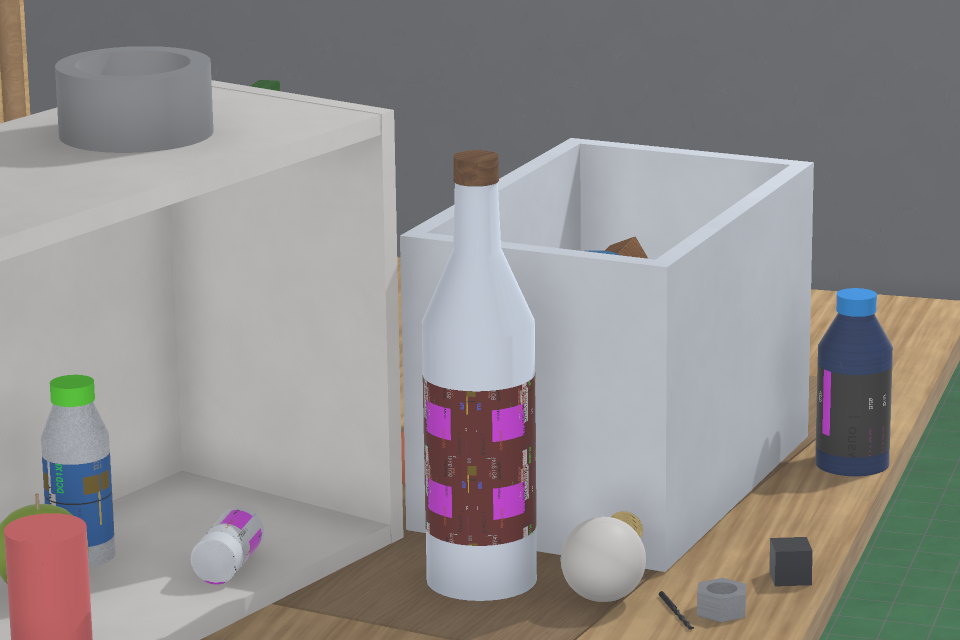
**Question:** What's the distance from my viewpoint to the bottle at column 479, row 406? Use m.
**Answer:** It's roughly 1.99 m from the lens.

**Question:** What's the distance from my viewpoint to the bulb at column 604, row 557? Use m.
**Answer:** It's roughly 2.00 m from the lens.

**Question:** What's the distance from my viewpoint to point column 260, row 167? Use m.
**Answer:** It's roughly 1.95 m from the lens.

**Question:** What's the distance from my viewpoint to point column 787, row 541? Use m.
**Answer:** It's roughly 2.07 m from the lens.

**Question:** What's the distance from my viewpoint to point column 482, row 88? Use m.
**Answer:** It's roughly 4.84 m from the lens.

**Question:** What's the distance from my viewpoint to point column 678, row 110? Use m.
**Answer:** It's roughly 4.79 m from the lens.

